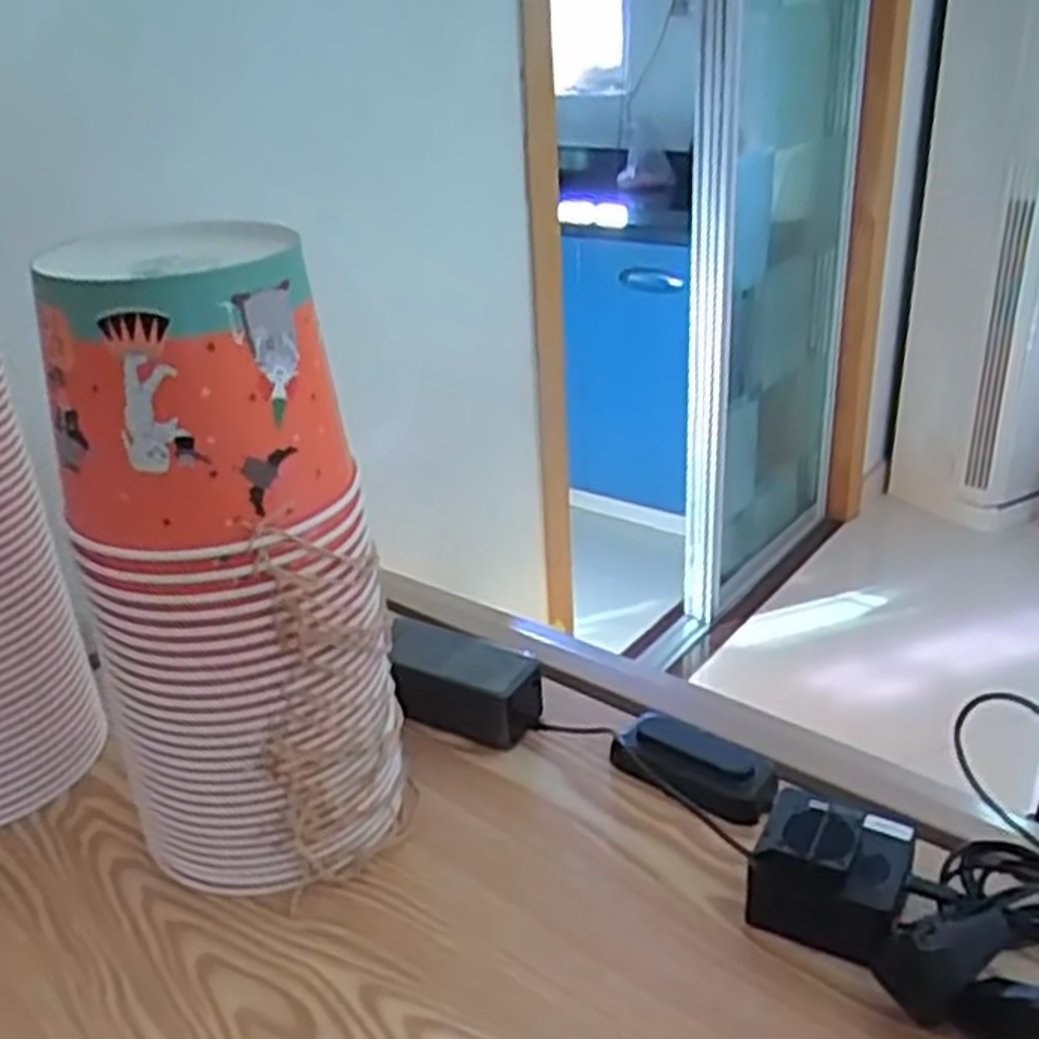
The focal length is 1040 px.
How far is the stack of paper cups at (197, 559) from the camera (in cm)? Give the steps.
Opposite edges: (150, 230), (299, 888)
Real span ≈ 37.7 cm
Span in the image = √((299 − 150)² + (888 − 230)²) = 675 px
Distance = focal length × real span ÷ span in the image = 1040 × 37.7 ÷ 675 = 58.1 cm
